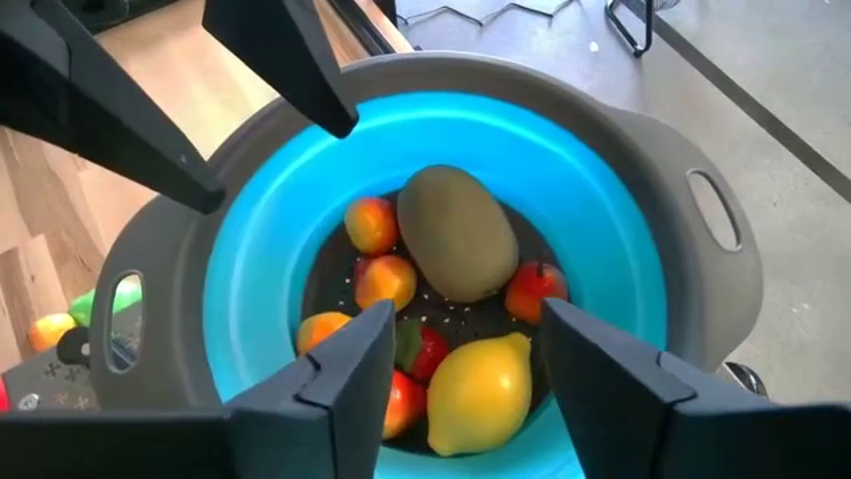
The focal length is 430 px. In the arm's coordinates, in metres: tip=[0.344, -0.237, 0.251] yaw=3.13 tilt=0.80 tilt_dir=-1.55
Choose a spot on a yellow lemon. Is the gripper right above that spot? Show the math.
Yellow lemon: at (480, 386)
Going straight down, the gripper lands at: (465, 365)
Offset right in the image ≈ 0.005 m
Offset up in the image ≈ -0.009 m
Image right, in the arm's axes = (cos(yaw), sin(yaw)) = (cos(3.13), sin(3.13)) = (-1.000, 0.012)
Image up, in the arm's axes = (-sin(yaw), cos(yaw)) = (-0.012, -1.000)
Move = offset right × image right + offset up × image up = 0.005 × (-1.000, 0.012) + (-0.009) × (-0.012, -1.000) = (-0.005, 0.009) m
Target = tip + move = (0.344, -0.237) + (-0.005, 0.009) = (0.339, -0.228) m
Distance to move = √((-0.005)² + 0.009²) = 0.010 m
Lined up (within 0.02 m)? 0.010 < 0.02, so yes
